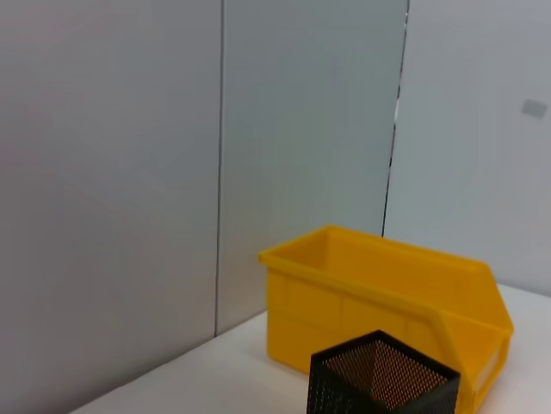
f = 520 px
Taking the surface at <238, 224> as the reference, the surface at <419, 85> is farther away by 243 millimetres.
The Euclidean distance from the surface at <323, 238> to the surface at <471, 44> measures 397 millimetres.
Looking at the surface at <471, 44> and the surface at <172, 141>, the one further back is the surface at <471, 44>.
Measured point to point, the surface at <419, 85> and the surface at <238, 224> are 421 millimetres apart.
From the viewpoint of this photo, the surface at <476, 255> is 830 millimetres away.
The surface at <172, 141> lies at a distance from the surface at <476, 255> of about 555 millimetres.
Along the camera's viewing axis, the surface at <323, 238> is 608 millimetres out.
